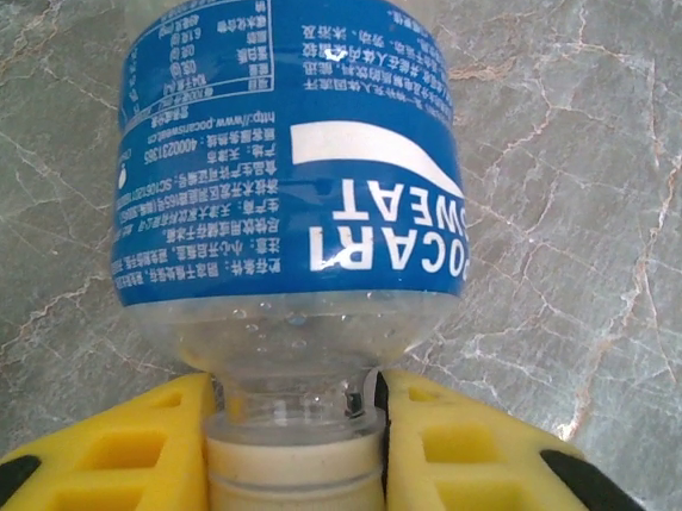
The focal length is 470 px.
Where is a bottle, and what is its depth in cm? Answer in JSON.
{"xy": [291, 248], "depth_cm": 6.3}
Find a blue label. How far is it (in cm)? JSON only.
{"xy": [287, 160], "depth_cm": 6.6}
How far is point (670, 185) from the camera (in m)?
0.136
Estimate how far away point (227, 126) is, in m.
0.068
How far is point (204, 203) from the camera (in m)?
0.067
